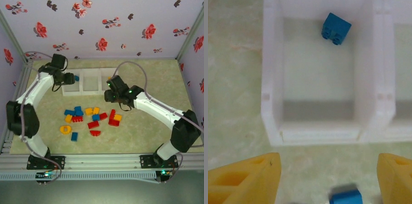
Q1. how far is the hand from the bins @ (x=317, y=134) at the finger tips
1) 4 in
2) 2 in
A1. 1

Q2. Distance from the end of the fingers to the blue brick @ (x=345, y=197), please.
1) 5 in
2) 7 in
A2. 2

